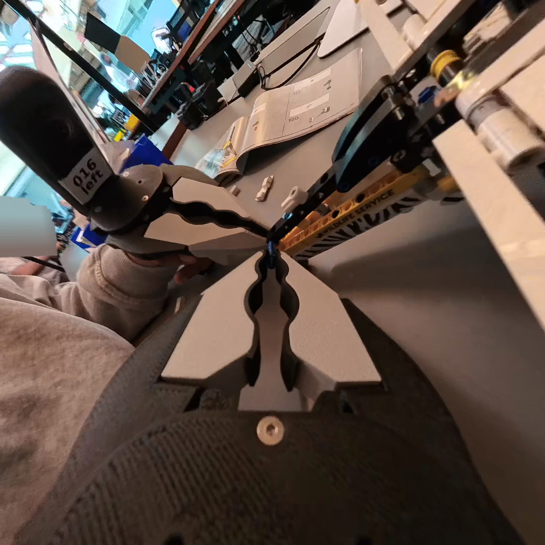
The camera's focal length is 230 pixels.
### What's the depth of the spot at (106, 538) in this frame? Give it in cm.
Approximately 3.7 cm.

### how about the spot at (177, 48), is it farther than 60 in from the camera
Yes

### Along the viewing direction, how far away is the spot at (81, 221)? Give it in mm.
490 mm from the camera.

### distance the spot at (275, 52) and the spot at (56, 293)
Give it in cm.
Estimated: 63.7 cm.

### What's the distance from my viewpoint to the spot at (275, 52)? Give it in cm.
Somewhere near 50.9 cm.

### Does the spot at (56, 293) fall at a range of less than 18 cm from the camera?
No

